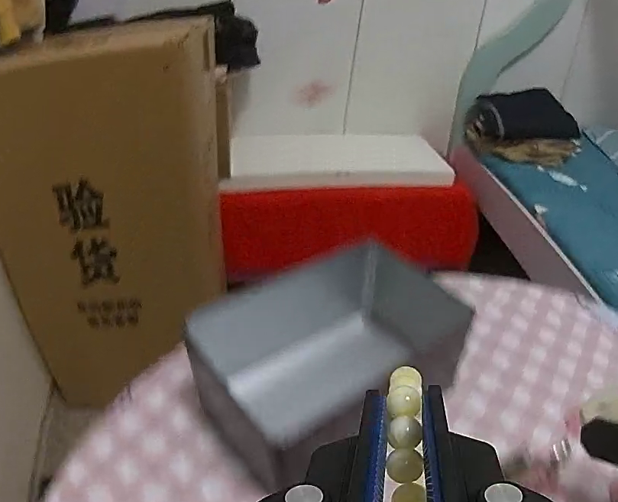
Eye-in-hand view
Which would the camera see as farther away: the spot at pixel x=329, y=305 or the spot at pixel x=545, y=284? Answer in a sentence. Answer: Of the spot at pixel x=329, y=305 and the spot at pixel x=545, y=284, the one sitting further away is the spot at pixel x=545, y=284.
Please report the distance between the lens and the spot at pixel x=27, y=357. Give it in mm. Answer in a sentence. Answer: The spot at pixel x=27, y=357 is at a depth of 935 millimeters.
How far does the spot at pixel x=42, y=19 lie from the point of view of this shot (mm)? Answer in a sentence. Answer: In camera coordinates, the spot at pixel x=42, y=19 has a depth of 877 millimeters.
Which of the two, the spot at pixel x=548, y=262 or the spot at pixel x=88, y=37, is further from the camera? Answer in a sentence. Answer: Of the spot at pixel x=548, y=262 and the spot at pixel x=88, y=37, the camera is farther from the spot at pixel x=548, y=262.
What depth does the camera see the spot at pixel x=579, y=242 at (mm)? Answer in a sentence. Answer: The image puts the spot at pixel x=579, y=242 at a depth of 986 millimeters.
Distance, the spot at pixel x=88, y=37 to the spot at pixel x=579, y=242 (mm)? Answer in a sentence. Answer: From the spot at pixel x=88, y=37 to the spot at pixel x=579, y=242 it is 1157 millimeters.
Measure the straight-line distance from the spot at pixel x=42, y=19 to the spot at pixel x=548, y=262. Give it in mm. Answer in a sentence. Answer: The spot at pixel x=42, y=19 and the spot at pixel x=548, y=262 sit about 1355 millimeters from each other.
